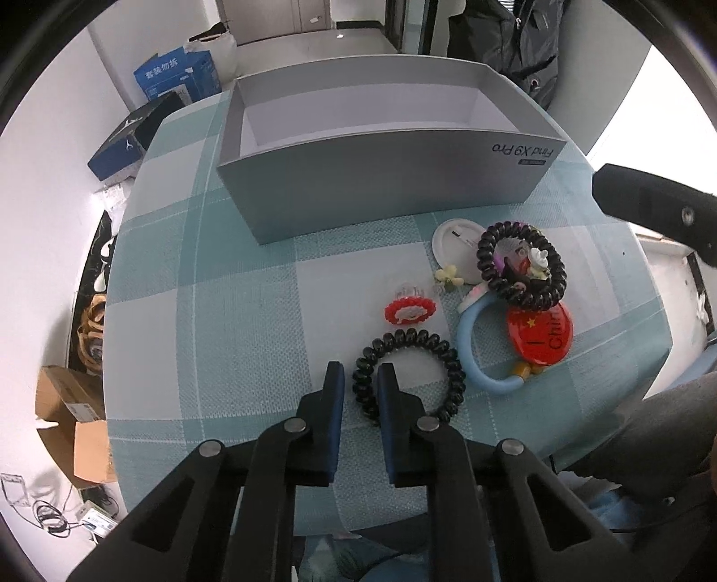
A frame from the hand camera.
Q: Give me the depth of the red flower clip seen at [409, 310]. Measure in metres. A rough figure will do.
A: Measured from the camera, the red flower clip seen at [409, 310] is 0.13 metres away.
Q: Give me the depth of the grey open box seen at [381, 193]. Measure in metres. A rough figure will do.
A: Measured from the camera, the grey open box seen at [381, 193] is 0.13 metres away.
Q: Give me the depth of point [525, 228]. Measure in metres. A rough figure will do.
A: Measured from the camera, point [525, 228] is 0.13 metres away.
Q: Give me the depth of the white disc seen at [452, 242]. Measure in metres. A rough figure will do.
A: Measured from the camera, the white disc seen at [452, 242] is 0.15 metres away.
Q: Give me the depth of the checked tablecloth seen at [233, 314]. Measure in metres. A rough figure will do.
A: Measured from the camera, the checked tablecloth seen at [233, 314] is 0.13 metres away.
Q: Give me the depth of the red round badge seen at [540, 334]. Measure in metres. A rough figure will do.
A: Measured from the camera, the red round badge seen at [540, 334] is 0.12 metres away.
